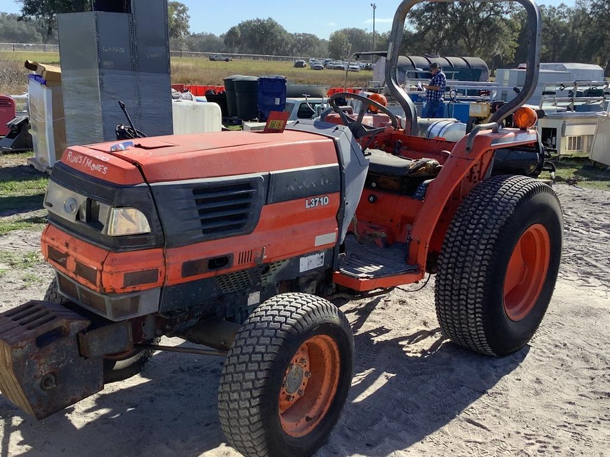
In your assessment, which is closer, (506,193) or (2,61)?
(506,193)

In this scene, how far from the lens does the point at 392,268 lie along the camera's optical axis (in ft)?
12.2

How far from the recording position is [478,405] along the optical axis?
346cm

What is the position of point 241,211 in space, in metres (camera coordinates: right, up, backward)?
(-0.30, 0.08, -2.82)

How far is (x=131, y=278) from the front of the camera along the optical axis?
98.3 inches

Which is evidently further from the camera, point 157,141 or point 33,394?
point 157,141

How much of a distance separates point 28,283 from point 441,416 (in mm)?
3473

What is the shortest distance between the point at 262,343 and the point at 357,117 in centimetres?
237

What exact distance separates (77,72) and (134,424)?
5.93 m

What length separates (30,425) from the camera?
310 cm

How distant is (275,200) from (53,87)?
22.8ft

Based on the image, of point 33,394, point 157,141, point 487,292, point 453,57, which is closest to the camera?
point 33,394

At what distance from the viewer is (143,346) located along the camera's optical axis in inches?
117

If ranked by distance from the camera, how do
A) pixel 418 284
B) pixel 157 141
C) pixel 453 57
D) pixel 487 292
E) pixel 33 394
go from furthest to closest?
pixel 453 57
pixel 418 284
pixel 487 292
pixel 157 141
pixel 33 394

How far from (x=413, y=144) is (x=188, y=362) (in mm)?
2401

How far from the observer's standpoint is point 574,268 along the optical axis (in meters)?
5.66

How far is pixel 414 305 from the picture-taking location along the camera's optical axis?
4.86 metres

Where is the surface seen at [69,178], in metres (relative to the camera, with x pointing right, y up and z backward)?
(-1.09, 0.23, -2.77)

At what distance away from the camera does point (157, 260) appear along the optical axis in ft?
8.36

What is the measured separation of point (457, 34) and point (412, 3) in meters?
43.9

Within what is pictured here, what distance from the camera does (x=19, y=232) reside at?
6422 millimetres

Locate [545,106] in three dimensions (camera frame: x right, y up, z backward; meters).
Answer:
(5.59, 2.85, -13.96)
